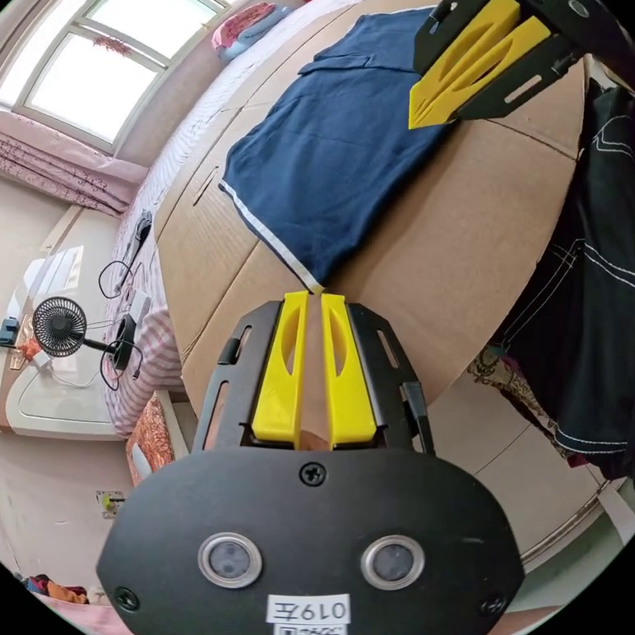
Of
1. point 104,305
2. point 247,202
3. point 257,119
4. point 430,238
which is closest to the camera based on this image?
point 430,238

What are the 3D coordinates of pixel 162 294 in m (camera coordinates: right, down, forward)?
(-0.649, -0.083, 0.835)

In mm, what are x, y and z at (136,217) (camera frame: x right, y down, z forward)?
(-2016, -1064, 1920)

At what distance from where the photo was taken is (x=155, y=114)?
2.156 m

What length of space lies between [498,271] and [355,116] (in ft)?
1.288

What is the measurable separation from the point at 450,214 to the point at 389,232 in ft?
0.302

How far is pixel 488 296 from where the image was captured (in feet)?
0.764

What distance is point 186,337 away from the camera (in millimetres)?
612

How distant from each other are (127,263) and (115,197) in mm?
2497

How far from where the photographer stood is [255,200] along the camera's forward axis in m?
0.467

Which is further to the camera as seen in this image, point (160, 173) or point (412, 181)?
point (160, 173)

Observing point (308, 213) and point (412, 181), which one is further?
point (308, 213)

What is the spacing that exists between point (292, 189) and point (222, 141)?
2.572 feet

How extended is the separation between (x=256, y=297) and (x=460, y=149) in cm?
45.3

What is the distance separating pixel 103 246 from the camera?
2.277 meters

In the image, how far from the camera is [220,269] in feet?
1.840

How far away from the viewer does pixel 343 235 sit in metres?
0.337

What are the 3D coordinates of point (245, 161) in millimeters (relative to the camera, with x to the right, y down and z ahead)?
(-197, -425, 524)

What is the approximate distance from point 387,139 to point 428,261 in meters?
0.225

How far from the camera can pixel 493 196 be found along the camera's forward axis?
0.231 m

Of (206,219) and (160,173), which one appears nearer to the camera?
(206,219)

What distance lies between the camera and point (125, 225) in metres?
2.284

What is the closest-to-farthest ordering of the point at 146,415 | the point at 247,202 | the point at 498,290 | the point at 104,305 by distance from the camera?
the point at 498,290 → the point at 247,202 → the point at 146,415 → the point at 104,305
